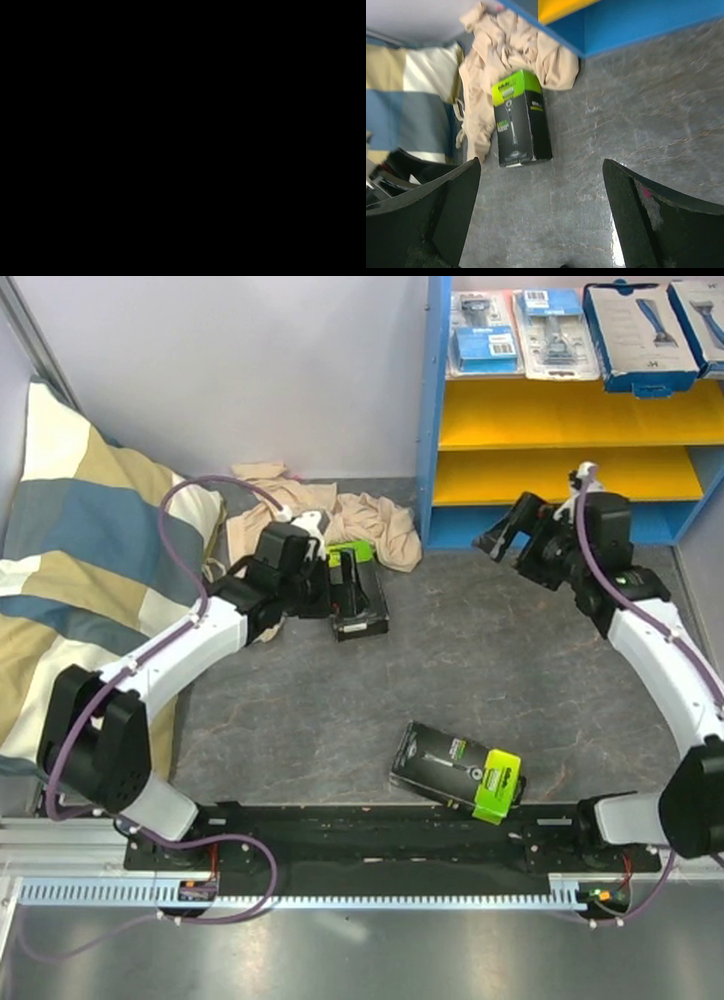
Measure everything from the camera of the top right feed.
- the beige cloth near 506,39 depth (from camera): 50.8 cm
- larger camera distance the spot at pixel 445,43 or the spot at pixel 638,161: the spot at pixel 445,43
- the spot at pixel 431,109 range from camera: 59.8 cm
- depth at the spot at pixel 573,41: 36.2 cm
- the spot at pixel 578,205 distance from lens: 39.0 cm
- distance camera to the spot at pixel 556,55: 39.3 cm
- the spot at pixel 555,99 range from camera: 43.9 cm
